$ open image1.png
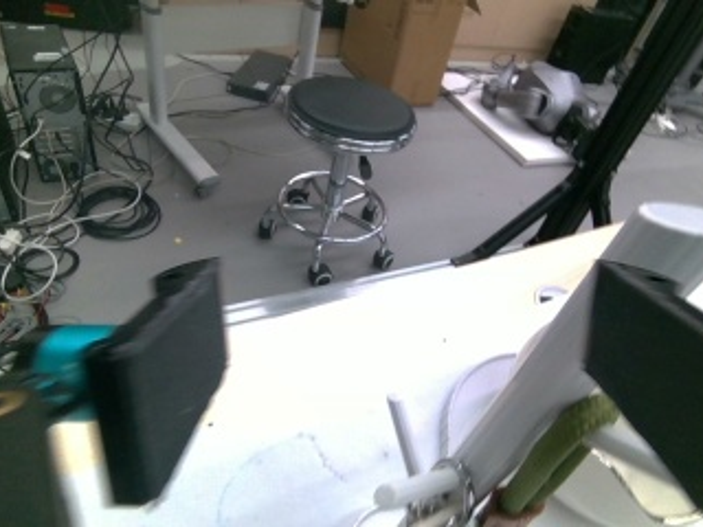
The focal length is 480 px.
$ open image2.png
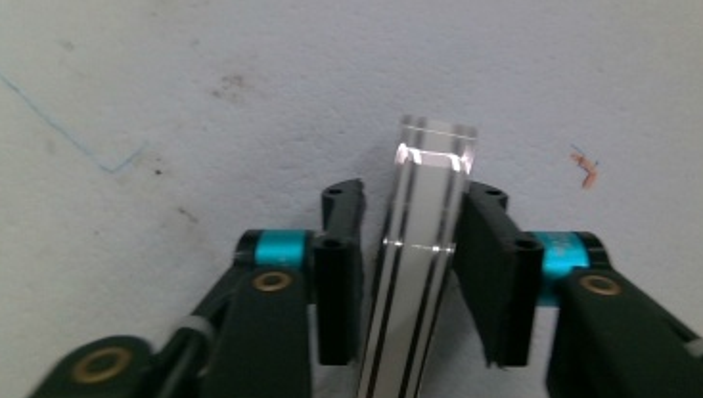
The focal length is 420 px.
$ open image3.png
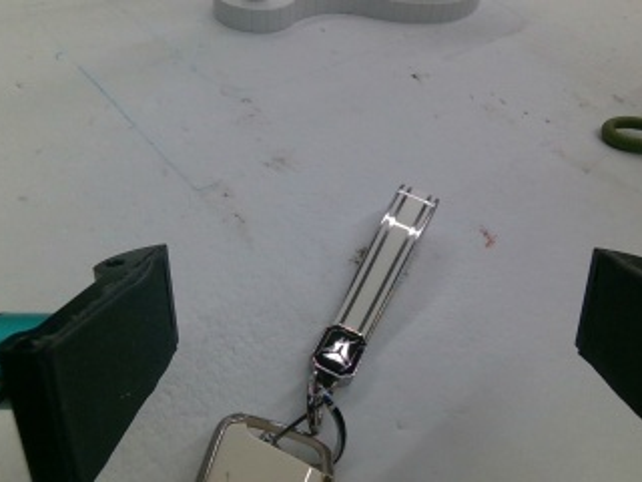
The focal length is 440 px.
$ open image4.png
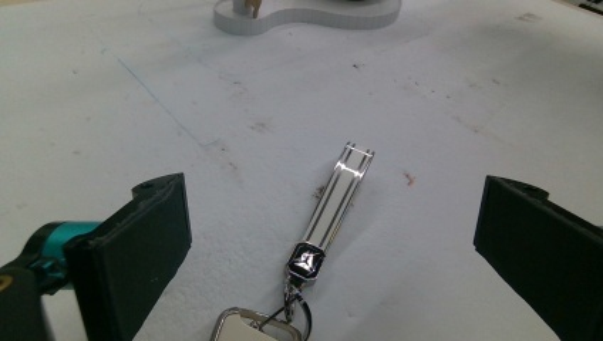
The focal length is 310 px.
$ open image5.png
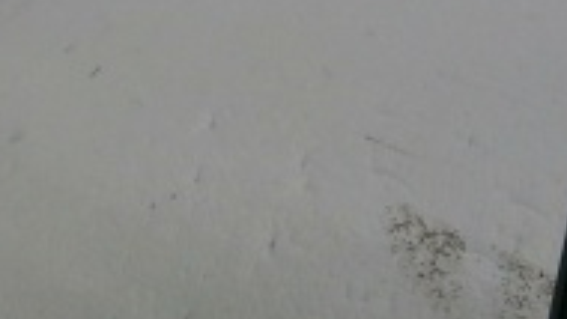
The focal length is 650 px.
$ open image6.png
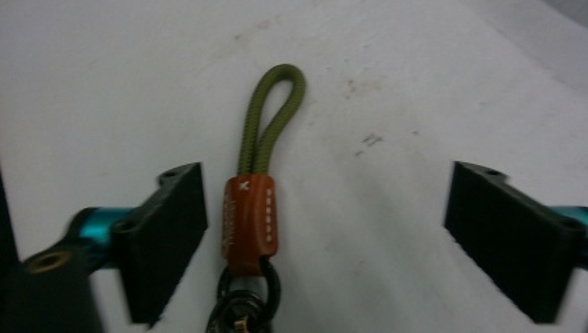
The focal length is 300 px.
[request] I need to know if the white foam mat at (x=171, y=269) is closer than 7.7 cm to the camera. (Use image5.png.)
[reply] No
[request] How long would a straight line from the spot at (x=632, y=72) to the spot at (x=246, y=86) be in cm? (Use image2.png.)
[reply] 12.5 cm
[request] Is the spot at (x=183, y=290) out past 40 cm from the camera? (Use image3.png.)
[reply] No
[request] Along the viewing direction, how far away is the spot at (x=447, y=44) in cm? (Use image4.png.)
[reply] 36.0 cm
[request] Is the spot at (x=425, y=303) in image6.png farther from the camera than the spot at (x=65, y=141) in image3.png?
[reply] No
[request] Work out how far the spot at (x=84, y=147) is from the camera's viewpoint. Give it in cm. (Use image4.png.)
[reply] 18.9 cm
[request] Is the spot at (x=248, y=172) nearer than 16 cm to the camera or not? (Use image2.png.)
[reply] Yes
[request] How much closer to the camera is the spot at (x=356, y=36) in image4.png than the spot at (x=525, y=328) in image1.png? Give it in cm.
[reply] 12.0 cm
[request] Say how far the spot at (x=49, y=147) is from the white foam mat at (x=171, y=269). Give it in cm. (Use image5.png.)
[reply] 5.3 cm
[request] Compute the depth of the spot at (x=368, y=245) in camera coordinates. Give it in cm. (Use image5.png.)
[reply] 16.0 cm
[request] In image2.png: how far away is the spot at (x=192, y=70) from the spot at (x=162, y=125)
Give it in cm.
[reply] 2.0 cm
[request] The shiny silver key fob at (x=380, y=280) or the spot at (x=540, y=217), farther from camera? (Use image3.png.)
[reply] The spot at (x=540, y=217)
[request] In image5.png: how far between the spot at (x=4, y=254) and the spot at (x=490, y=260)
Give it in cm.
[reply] 11.7 cm
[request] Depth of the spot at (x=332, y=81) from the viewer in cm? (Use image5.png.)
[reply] 19.4 cm
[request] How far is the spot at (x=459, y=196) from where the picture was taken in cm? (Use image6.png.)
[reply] 9.1 cm
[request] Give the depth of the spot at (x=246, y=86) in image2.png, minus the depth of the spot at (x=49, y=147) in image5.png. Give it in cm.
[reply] -4.5 cm
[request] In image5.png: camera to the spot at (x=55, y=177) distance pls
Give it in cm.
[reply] 16.8 cm
